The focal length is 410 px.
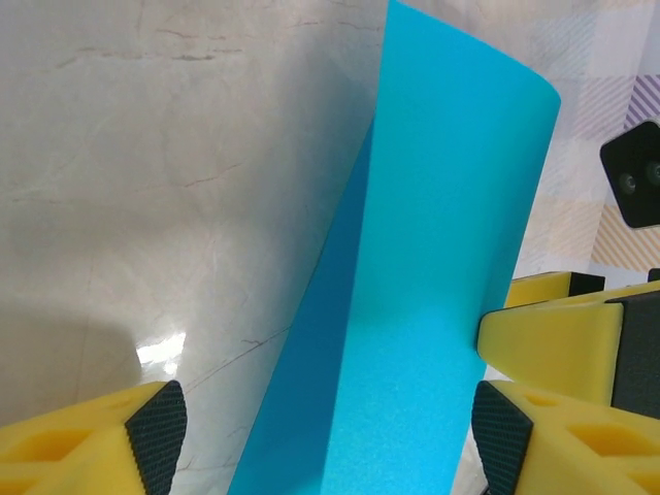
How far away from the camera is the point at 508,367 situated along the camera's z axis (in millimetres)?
122

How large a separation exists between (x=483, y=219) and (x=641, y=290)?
4.8 centimetres

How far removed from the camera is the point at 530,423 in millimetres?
69

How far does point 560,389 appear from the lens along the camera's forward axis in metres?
0.110

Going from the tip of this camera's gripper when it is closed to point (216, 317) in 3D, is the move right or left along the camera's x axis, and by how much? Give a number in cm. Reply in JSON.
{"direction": "left", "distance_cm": 3.0}

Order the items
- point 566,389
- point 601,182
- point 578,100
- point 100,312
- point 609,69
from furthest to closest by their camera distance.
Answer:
point 601,182 > point 609,69 > point 578,100 > point 566,389 > point 100,312

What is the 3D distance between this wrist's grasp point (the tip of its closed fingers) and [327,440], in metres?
0.024

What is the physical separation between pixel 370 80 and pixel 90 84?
8.7 cm

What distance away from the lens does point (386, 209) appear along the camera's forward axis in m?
0.107

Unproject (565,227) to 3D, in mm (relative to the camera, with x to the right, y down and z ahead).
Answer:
(238, -21, 397)

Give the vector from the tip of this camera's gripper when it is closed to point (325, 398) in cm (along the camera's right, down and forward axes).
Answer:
(0.0, 0.6, 1.9)

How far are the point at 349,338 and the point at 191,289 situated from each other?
0.143 feet

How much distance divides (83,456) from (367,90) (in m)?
0.122

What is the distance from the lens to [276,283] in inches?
4.88

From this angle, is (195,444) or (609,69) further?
(609,69)

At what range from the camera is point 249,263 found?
11.4 centimetres

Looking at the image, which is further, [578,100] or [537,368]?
[578,100]

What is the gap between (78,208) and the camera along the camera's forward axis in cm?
7.9

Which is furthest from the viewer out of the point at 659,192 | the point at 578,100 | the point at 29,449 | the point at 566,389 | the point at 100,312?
the point at 578,100

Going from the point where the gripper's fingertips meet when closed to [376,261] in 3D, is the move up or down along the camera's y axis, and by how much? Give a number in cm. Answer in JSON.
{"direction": "up", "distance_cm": 3.2}

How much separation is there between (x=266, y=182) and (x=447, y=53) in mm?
61

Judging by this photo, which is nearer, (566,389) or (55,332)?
(55,332)

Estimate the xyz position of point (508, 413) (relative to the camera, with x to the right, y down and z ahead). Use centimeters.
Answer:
(3.5, 3.1, 7.7)

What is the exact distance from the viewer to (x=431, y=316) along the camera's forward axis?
0.393ft

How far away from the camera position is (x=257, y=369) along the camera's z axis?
0.413 feet

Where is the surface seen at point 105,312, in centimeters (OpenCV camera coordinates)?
(-4.8, 1.4, 8.8)

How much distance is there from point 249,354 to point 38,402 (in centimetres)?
5.4
